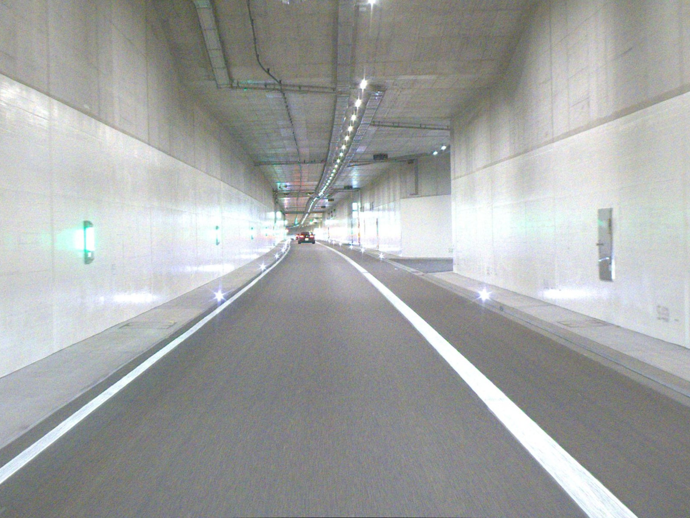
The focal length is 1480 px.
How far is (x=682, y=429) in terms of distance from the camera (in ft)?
35.7

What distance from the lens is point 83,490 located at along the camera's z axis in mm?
8581

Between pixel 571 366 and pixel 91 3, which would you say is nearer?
pixel 571 366

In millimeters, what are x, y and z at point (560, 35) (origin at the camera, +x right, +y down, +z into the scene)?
(4021, -4129, 27533)

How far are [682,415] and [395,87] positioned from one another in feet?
83.5

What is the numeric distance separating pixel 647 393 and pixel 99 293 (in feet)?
28.8

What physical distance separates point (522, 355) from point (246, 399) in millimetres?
4918

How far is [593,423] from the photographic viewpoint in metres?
11.3

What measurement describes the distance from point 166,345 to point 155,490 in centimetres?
1022

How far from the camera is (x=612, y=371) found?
15163 mm

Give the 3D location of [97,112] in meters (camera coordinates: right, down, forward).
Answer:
(-3.35, -1.96, 19.94)

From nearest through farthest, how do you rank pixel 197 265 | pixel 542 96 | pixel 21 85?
pixel 21 85
pixel 542 96
pixel 197 265

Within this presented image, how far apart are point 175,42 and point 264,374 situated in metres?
16.3

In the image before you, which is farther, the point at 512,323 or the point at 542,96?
the point at 542,96

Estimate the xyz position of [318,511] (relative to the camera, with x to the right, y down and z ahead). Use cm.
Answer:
(-15, 135, 796)

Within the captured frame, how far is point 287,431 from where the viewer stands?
11.0 m

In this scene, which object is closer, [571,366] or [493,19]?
[571,366]

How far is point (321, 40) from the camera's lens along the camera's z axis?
31.5m

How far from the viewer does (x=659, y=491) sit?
8.49m

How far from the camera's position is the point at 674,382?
14.2m

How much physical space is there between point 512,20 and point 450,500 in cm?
2326

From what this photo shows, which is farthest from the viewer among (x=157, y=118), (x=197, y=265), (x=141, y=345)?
(x=197, y=265)

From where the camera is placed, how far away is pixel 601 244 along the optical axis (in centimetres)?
2427
